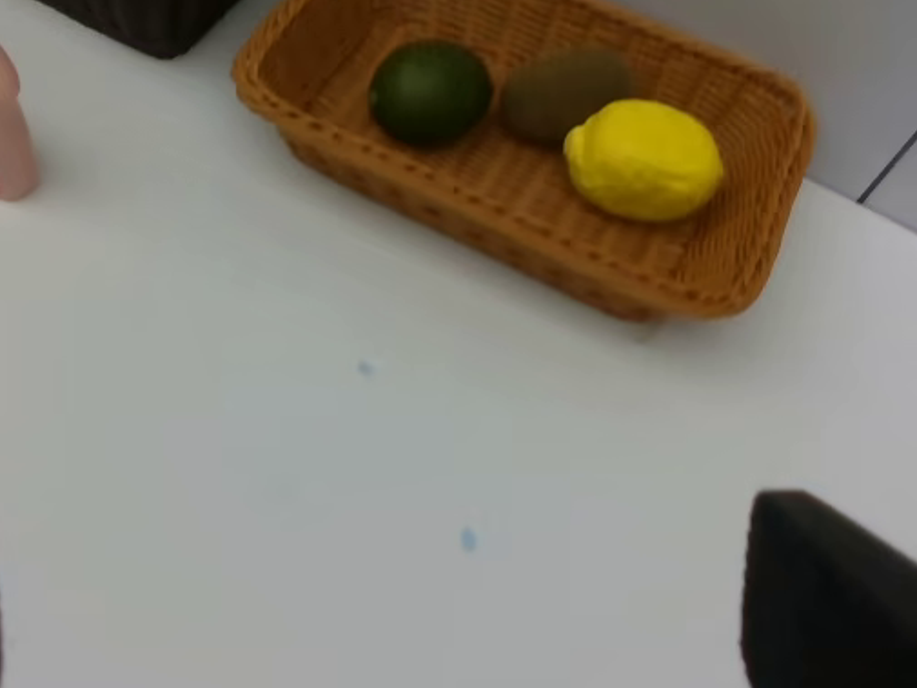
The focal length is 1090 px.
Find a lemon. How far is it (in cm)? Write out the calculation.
Position in the image: (641, 160)
Endpoints: (567, 160), (719, 160)
Span in pixels = 719 - 567 = 152 px
Physical span ≈ 8.1 cm
Distance from the camera = focal length · physical span / span in pixels = 1090 · 8.1 / 152 = 58.1 cm
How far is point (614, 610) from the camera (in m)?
0.521
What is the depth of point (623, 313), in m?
0.588
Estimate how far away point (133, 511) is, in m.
0.503
